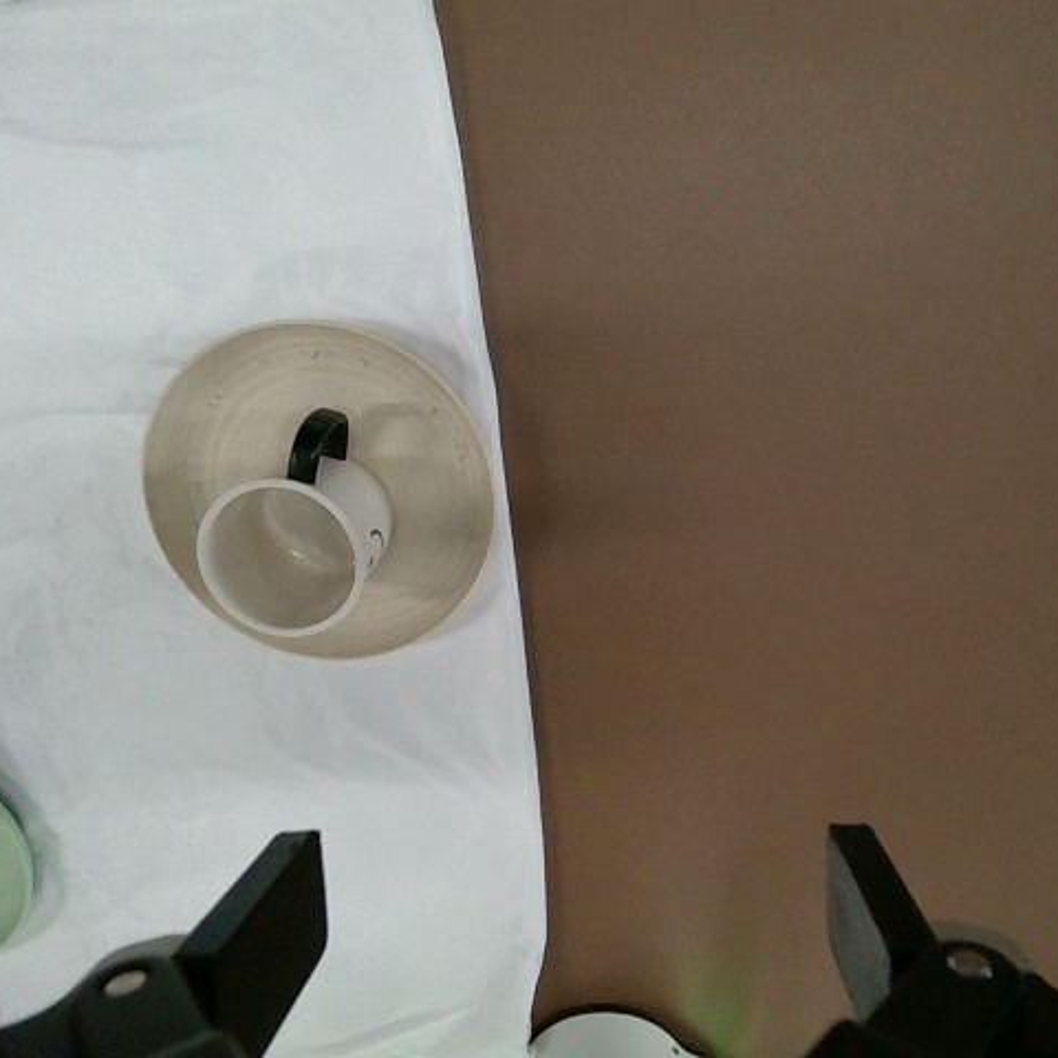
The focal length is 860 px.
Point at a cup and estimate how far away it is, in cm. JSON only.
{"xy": [292, 545], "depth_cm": 58.0}
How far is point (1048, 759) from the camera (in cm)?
64.1
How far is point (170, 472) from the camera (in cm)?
55.2
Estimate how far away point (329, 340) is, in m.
0.534
